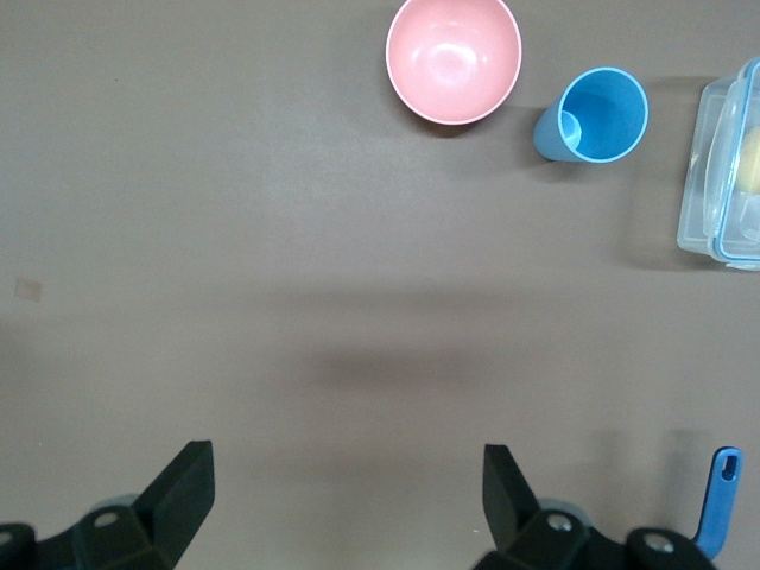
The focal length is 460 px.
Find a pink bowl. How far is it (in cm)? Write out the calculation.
Position in the image: (453, 50)
Edge pixels: (386, 62), (520, 62)
Size in pixels = 520 - 386 = 134 px
Real size ~ 13.3 cm
Depth = focal length * real size / size in pixels = 460 * 13.3 / 134 = 45.7 cm
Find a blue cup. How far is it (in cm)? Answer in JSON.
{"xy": [595, 124], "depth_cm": 48.5}
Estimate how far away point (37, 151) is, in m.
0.505
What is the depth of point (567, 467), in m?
0.582
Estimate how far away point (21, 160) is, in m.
0.506
